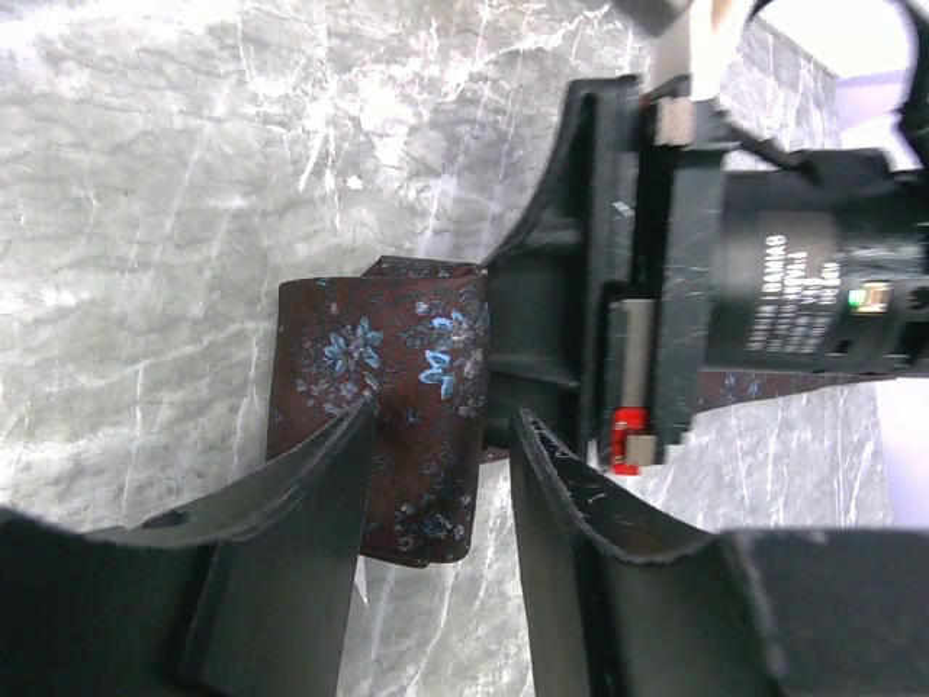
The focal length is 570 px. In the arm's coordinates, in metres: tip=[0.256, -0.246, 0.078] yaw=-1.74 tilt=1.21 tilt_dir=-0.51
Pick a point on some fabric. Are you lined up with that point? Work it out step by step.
Fabric: at (395, 337)
Going straight down, the gripper lands at: (439, 419)
Offset right in the picture ≈ -0.011 m
Offset up in the picture ≈ 0.021 m
Picture right, in the arm's axes = (cos(yaw), sin(yaw)) = (cos(-1.74), sin(-1.74)) = (-0.168, -0.986)
Picture up, in the arm's axes = (-sin(yaw), cos(yaw)) = (0.986, -0.168)
Move = offset right × picture right + offset up × picture up = -0.011 × (-0.168, -0.986) + 0.021 × (0.986, -0.168) = (0.023, 0.007) m
Goal = tip + move = (0.256, -0.246) + (0.023, 0.007) = (0.279, -0.239) m
Distance to move = √(0.023² + 0.007²) = 0.024 m
Lined up (within 0.02 m)? 0.024 ≥ 0.02, so no
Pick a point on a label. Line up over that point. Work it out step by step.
Label: at (799, 275)
Going straight down, the gripper lands at: (439, 419)
Offset right in the picture ≈ 0.051 m
Offset up in the picture ≈ 0.033 m
Picture right, in the arm's axes = (cos(yaw), sin(yaw)) = (cos(-1.74), sin(-1.74)) = (-0.168, -0.986)
Picture up, in the arm's axes = (-sin(yaw), cos(yaw)) = (0.986, -0.168)
Move = offset right × picture right + offset up × picture up = 0.051 × (-0.168, -0.986) + 0.033 × (0.986, -0.168) = (0.024, -0.056) m
Goal = tip + move = (0.256, -0.246) + (0.024, -0.056) = (0.280, -0.302) m
Distance to move = √(0.024² + (-0.056)²) = 0.061 m
Lined up already (within 0.02 m)? 0.061 ≥ 0.02, so no
